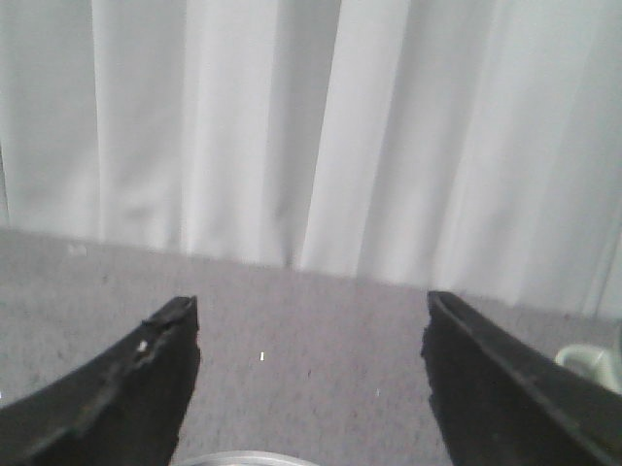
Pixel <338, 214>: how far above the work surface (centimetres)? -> Its height is 9.2 centimetres.
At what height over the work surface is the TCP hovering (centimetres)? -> The tips are 23.9 centimetres up.
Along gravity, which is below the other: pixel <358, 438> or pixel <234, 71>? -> Pixel <358, 438> is lower.
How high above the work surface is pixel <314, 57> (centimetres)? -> Its height is 28.0 centimetres.
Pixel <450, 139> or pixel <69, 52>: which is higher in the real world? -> Pixel <69, 52> is higher.
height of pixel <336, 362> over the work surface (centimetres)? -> It's 0.0 centimetres up.
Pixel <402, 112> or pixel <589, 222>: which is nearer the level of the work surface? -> Pixel <589, 222> is lower.
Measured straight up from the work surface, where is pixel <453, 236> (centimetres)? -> Its height is 7.9 centimetres.
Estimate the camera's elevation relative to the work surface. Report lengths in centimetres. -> The camera is at 31.2 centimetres.
